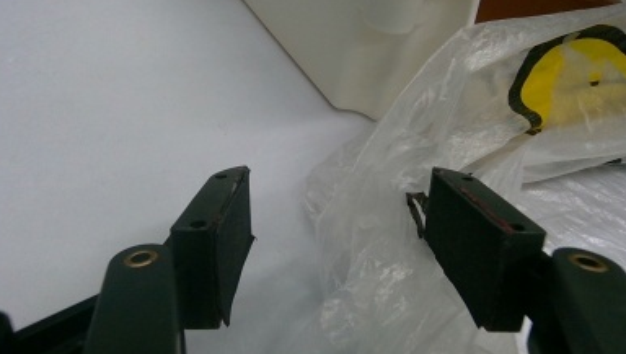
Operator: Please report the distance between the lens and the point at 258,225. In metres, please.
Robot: 0.129 m
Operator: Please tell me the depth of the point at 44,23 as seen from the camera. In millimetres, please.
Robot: 186 mm
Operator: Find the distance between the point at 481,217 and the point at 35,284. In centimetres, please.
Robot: 12.4 cm
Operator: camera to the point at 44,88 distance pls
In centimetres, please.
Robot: 15.5 cm
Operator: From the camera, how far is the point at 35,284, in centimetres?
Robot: 10.3 cm
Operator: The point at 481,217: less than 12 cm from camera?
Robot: Yes
